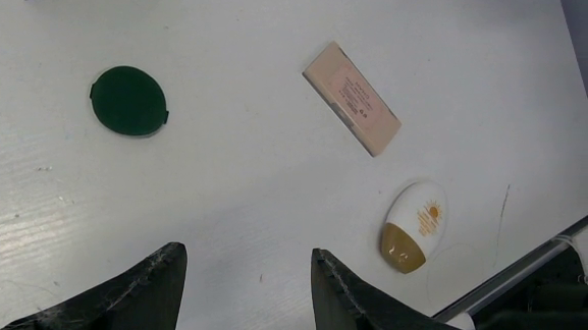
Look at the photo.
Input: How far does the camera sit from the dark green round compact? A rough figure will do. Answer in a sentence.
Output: It's 289 millimetres away.
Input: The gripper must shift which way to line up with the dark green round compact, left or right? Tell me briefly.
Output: Should be left.
